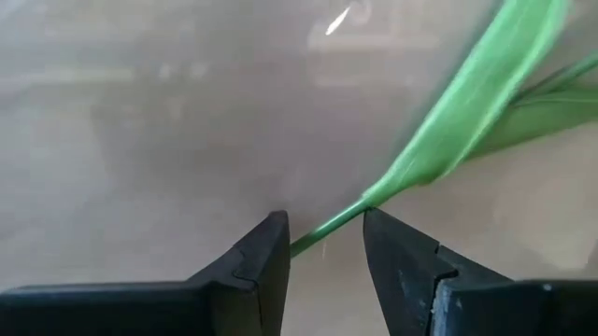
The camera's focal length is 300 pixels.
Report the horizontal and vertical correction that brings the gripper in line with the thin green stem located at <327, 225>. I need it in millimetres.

The move is 2 mm left and 4 mm down.

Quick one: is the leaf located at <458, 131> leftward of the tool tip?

no

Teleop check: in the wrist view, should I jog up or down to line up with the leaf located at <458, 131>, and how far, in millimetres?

Moving 34 mm up aligns it.

